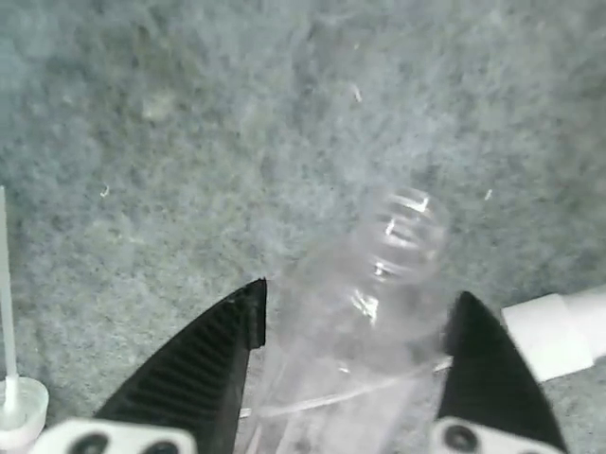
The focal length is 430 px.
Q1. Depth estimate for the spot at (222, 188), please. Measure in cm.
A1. Roughly 12.2 centimeters from the viewpoint.

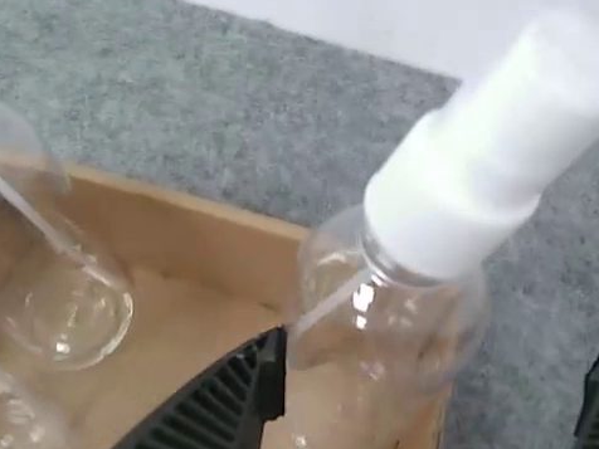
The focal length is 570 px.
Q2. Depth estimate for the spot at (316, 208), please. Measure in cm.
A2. Roughly 24.2 centimeters from the viewpoint.

